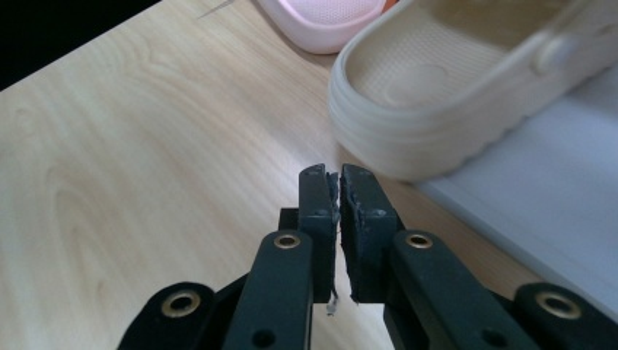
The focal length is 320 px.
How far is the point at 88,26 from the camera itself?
0.359m

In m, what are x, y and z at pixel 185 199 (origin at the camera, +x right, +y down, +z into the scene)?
(-0.082, 0.016, 0.211)

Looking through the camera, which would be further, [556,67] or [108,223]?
[108,223]

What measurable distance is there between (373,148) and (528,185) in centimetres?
9.0

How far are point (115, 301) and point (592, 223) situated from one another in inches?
10.13

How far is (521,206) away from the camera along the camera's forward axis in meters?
0.166

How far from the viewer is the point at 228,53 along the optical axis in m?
0.287

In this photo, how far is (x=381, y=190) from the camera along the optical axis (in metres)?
0.086

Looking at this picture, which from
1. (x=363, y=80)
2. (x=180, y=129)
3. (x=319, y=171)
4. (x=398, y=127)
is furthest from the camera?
(x=180, y=129)

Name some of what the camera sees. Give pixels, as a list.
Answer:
- beige clog (452, 94)

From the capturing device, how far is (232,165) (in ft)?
0.721

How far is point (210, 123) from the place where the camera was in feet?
0.802

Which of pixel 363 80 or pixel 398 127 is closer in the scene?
pixel 398 127

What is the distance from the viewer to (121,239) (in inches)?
7.95

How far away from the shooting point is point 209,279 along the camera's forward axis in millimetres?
180

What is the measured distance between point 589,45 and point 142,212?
0.277m

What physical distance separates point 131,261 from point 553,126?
0.267 m

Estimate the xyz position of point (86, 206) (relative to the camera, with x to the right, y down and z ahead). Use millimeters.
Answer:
(-155, 22, 221)
